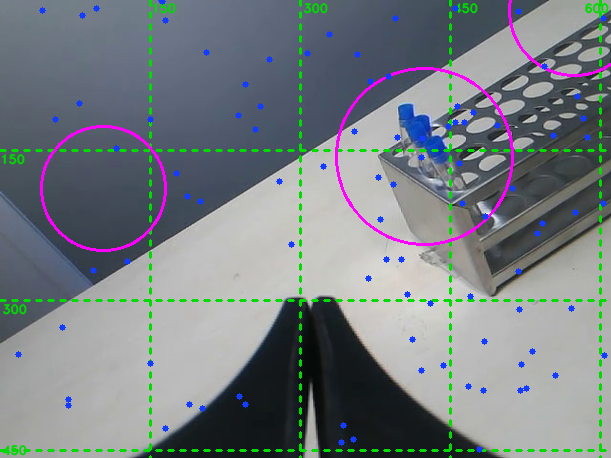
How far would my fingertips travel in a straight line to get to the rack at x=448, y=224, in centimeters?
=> Roughly 24 cm
